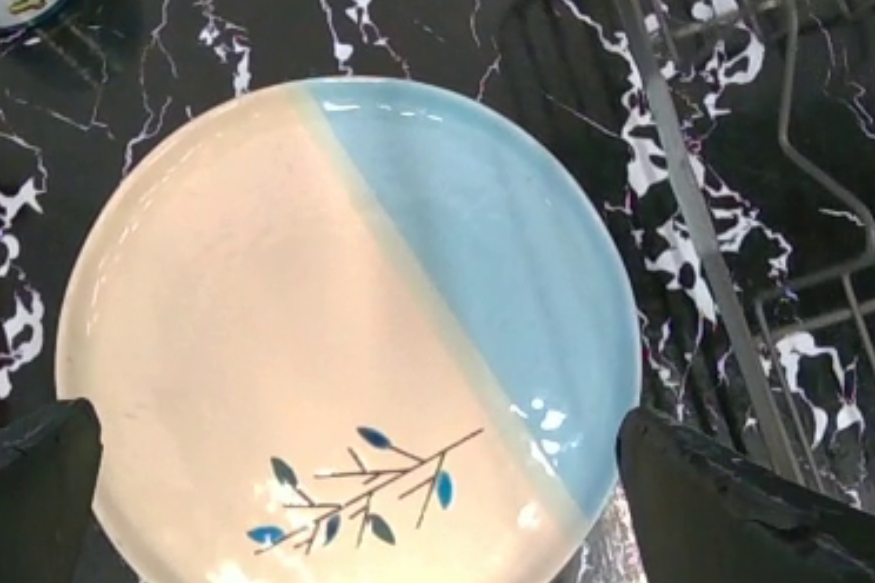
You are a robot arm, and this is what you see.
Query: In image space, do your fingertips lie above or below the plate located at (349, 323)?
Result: In the frame, the fingertips are below the plate located at (349, 323).
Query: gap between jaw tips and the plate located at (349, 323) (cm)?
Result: The plate sits 18.5 cm from the gripper's fingertips.
